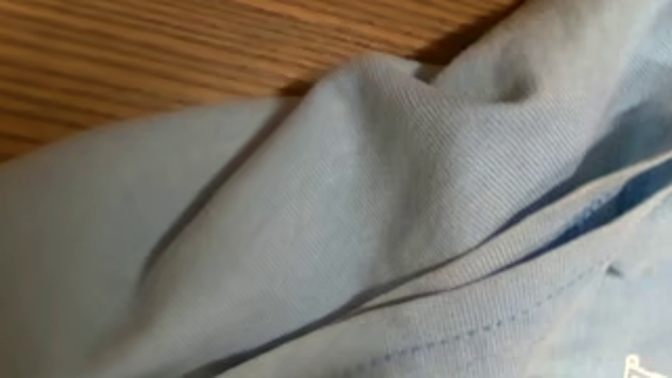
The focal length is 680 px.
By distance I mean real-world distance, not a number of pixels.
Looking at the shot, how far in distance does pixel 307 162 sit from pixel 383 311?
0.105ft

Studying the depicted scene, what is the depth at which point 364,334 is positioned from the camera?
0.130 m

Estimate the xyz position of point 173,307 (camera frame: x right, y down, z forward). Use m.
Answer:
(-0.030, 0.022, 0.126)

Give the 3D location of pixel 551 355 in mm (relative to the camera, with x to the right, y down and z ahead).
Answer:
(52, 40, 163)

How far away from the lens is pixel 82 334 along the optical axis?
0.126 m

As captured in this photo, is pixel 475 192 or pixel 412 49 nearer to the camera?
pixel 475 192

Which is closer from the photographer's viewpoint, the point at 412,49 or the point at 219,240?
the point at 219,240

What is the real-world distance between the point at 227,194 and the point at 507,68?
5.9 centimetres

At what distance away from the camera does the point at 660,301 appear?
6.89 inches

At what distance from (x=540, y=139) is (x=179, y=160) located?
0.070 meters

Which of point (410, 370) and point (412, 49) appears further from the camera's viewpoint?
point (412, 49)

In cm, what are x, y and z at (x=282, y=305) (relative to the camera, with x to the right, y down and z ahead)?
(-1.0, 2.2, 13.1)

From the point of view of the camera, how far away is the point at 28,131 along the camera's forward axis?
13.5cm

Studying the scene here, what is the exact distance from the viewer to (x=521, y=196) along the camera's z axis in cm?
13.1

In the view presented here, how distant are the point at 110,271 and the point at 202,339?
21 mm

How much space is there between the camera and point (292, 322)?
132 millimetres

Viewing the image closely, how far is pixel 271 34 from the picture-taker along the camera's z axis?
0.152 m

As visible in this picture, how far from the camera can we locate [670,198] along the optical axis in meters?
0.142

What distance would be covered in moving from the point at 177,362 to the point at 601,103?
0.098m

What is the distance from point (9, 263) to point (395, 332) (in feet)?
0.238

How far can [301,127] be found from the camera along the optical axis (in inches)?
5.19
